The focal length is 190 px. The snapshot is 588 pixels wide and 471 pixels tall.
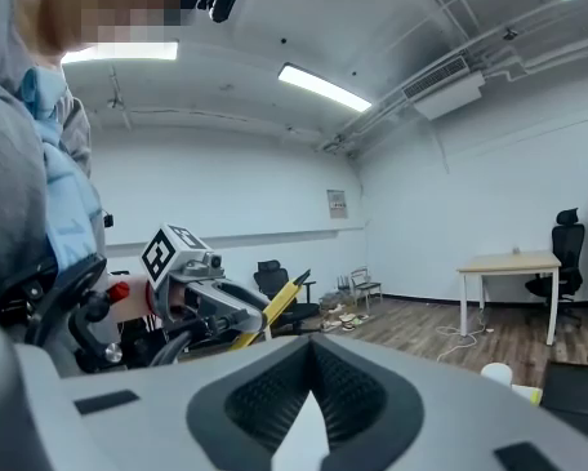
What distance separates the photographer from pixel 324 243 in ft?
10.899

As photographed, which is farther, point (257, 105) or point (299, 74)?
point (257, 105)

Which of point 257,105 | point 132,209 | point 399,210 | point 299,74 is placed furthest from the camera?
point 399,210

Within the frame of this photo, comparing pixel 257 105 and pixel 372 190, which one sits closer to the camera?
pixel 257 105

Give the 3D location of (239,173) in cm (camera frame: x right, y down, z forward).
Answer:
(-80.0, -89.9, 273.4)

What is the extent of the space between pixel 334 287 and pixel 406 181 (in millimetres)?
2206

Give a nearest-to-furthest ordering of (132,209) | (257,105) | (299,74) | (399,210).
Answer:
(299,74) < (132,209) < (257,105) < (399,210)

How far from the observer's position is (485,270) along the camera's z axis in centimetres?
132.8

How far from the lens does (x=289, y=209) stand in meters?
3.048

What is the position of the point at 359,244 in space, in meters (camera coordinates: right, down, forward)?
(1.280, 0.176, 3.698)

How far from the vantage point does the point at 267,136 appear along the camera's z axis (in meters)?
3.010

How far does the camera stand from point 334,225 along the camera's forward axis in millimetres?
3438

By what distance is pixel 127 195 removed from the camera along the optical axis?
6.640 ft

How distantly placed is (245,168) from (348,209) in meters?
2.038

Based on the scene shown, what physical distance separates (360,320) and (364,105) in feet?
9.490

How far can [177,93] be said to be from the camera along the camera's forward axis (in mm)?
1971

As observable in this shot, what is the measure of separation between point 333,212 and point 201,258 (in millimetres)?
3361

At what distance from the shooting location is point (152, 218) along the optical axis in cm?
215.9

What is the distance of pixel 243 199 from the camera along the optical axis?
8.944 feet

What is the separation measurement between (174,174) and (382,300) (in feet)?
12.656

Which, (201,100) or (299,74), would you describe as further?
(201,100)

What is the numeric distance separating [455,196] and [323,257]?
89.47 inches

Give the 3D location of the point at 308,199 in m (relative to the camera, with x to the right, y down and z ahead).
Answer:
(0.247, -0.611, 3.245)
